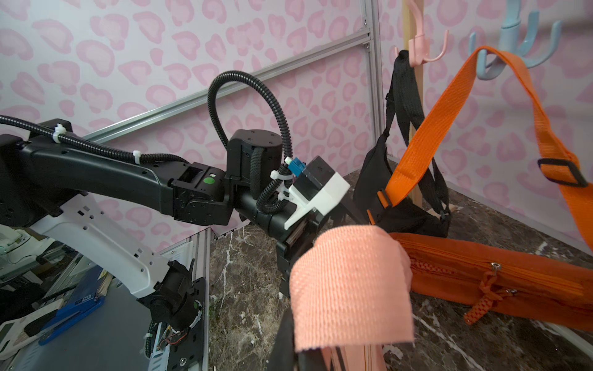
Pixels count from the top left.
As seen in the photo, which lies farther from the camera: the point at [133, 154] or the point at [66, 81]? point at [66, 81]
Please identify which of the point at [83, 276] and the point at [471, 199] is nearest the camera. point at [471, 199]
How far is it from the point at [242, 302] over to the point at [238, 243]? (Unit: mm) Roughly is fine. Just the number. 195
